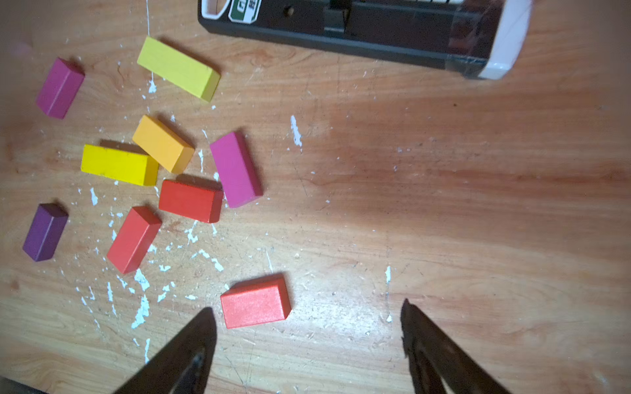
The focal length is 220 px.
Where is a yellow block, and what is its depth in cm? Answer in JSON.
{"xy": [160, 59], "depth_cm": 22.2}
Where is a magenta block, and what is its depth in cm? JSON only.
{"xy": [233, 162], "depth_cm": 20.1}
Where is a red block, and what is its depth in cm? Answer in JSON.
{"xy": [141, 226], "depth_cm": 22.3}
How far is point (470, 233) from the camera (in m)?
0.17
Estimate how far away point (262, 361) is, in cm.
20.6
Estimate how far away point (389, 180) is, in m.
0.18
